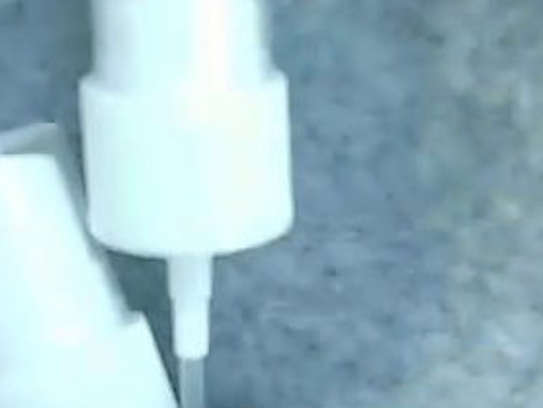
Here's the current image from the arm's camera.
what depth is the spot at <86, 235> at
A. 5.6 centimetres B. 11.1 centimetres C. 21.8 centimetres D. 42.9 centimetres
B

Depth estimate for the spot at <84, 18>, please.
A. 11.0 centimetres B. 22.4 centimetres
A

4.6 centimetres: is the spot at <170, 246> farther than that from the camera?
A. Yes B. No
A

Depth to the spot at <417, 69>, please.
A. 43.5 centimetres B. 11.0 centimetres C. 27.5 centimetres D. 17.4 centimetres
B

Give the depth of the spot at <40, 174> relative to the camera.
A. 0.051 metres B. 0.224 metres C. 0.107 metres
C

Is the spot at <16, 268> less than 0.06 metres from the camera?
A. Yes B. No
B

